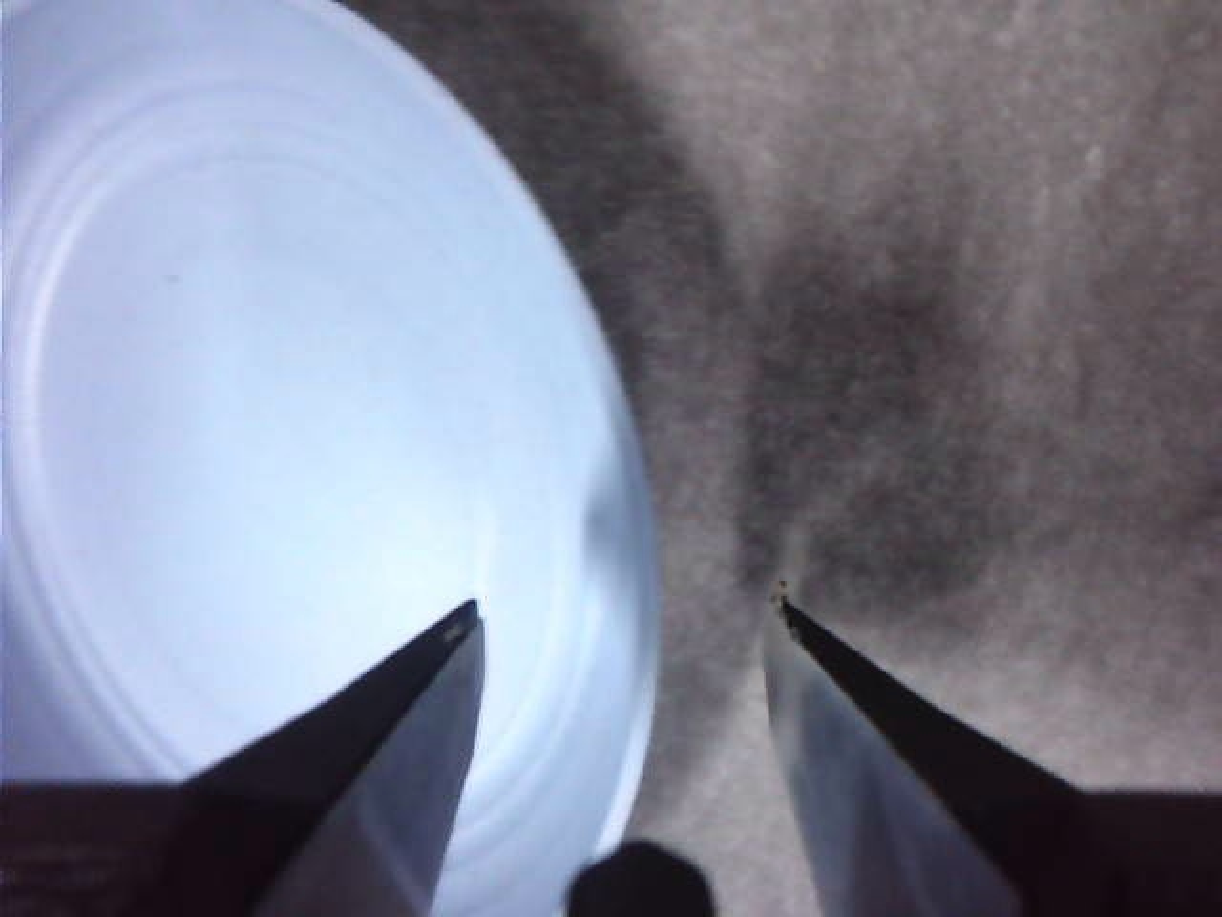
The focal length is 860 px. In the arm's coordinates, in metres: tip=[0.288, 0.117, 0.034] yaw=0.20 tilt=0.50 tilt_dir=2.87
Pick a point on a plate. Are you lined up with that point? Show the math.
Plate: at (249, 421)
Where the gripper would land: (700, 607)
Offset right in the picture ≈ -0.088 m
Offset up in the picture ≈ 0.027 m
Picture right, in the arm's axes = (cos(yaw), sin(yaw)) = (cos(0.20), sin(0.20)) = (0.980, 0.199)
Picture up, in the arm's axes = (-sin(yaw), cos(yaw)) = (-0.199, 0.980)
Move = offset right * picture right + offset up * picture up = -0.088 * (0.980, 0.199) + 0.027 * (-0.199, 0.980) = (-0.092, 0.009) m
New position = tip + move = (0.288, 0.117) + (-0.092, 0.009) = (0.196, 0.126) m
Length of the move = sqrt((-0.092)^2 + 0.009^2) = 0.092 m
Lined up (within 0.02 m)? 0.092 >= 0.02, so no
